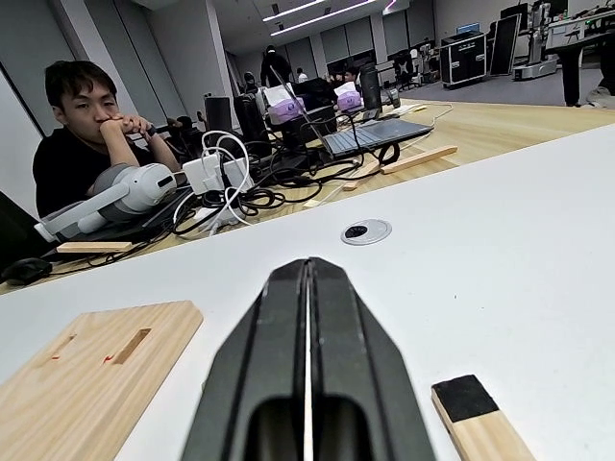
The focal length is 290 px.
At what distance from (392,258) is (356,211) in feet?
0.410

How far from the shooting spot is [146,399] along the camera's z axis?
0.201 m

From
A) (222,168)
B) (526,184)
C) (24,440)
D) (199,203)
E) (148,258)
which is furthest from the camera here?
(199,203)

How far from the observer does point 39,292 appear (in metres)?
0.443

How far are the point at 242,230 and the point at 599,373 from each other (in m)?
0.386

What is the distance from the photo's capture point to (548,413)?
0.134 metres

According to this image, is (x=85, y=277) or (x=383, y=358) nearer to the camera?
(x=383, y=358)

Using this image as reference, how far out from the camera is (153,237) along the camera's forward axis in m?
0.558

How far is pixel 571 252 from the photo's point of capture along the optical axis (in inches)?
8.46

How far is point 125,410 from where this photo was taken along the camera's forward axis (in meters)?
0.185

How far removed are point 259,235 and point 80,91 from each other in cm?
92.8

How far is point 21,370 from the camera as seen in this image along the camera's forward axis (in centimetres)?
23.8

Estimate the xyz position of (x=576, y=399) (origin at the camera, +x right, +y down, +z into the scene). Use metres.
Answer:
(0.127, 0.072, 0.136)

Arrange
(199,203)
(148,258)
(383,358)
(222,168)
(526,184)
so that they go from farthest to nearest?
1. (199,203)
2. (222,168)
3. (148,258)
4. (526,184)
5. (383,358)

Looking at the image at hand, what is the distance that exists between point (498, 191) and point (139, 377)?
37.6 cm

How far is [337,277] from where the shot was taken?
0.083 metres

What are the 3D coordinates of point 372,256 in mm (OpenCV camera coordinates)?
(63, 9, 281)

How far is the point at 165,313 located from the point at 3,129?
1849 millimetres

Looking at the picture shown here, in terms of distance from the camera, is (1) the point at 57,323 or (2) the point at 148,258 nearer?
(1) the point at 57,323

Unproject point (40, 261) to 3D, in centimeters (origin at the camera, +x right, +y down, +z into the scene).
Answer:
(-50.9, 2.7, 55.4)

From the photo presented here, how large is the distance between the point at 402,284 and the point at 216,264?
0.742ft

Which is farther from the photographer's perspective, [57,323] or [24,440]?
[57,323]

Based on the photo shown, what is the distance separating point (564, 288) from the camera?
0.190 m
